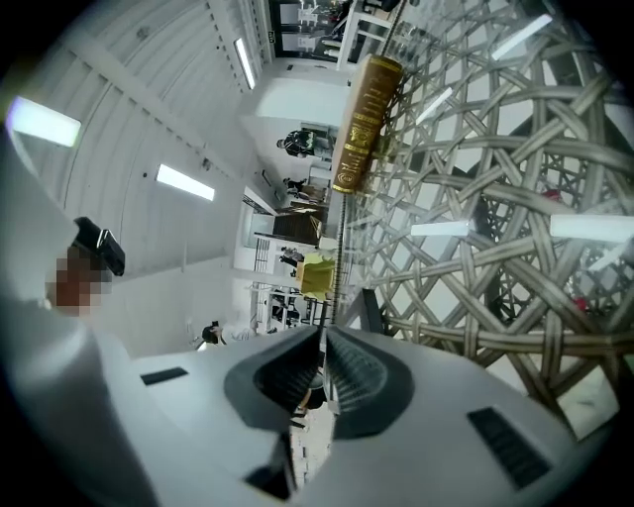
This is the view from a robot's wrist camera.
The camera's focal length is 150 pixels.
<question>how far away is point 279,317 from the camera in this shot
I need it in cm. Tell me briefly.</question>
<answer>Its depth is about 358 cm.</answer>
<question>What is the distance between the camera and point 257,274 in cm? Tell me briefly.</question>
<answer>It's 364 cm away.</answer>
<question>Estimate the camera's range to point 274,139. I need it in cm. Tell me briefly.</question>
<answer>It's roughly 326 cm from the lens.</answer>
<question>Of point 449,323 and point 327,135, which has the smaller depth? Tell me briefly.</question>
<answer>Going with point 449,323.</answer>
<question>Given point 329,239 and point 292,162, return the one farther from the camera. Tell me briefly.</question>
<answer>My answer is point 292,162.</answer>
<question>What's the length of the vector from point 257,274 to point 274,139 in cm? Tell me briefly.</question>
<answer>approx 357 cm</answer>
